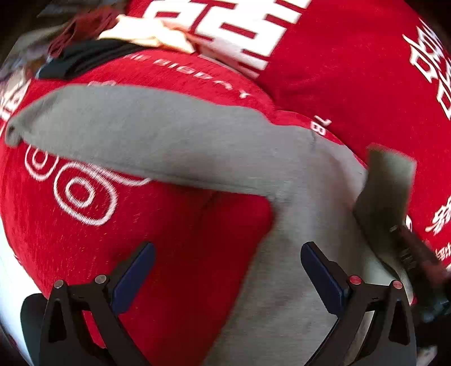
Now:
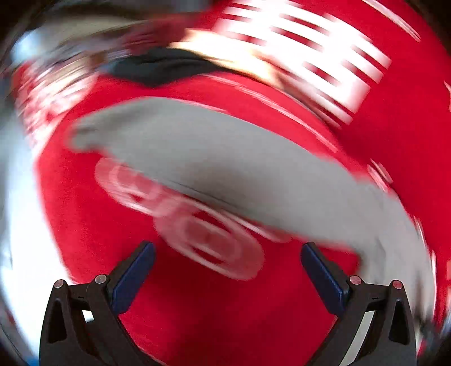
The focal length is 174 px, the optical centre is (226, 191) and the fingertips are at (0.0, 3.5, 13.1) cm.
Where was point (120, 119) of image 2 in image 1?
[36, 108]
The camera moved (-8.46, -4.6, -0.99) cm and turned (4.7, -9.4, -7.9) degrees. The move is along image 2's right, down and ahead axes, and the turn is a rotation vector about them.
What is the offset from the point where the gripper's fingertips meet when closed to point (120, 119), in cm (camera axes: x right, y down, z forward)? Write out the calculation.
In image 1: (36, 108)
Lens distortion: too large to triangulate
Depth ~ 14.5 cm
Right of the camera ~ -11.0 cm
Down from the camera ~ -7.6 cm
Offset = (right, down, depth) - fingertips = (-11.0, -7.6, 14.5) - (0.0, 3.5, 13.1) = (-11.0, -11.1, 1.4) cm
Between the fingers? no
